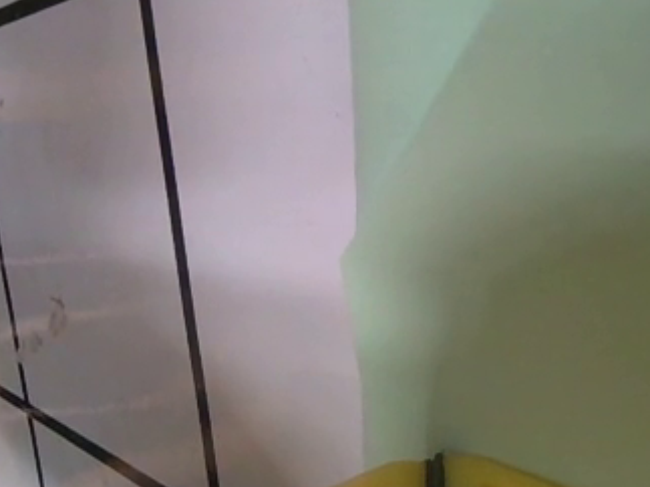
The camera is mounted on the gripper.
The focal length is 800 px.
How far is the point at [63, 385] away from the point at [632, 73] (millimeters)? It's about 170mm.
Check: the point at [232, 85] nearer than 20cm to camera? yep
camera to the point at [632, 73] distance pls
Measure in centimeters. That's 6.5cm.
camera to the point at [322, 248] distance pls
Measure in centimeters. Somewhere near 10.8cm.
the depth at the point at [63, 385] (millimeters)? Roughly 202mm.
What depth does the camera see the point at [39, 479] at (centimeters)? Depth: 23.4cm.
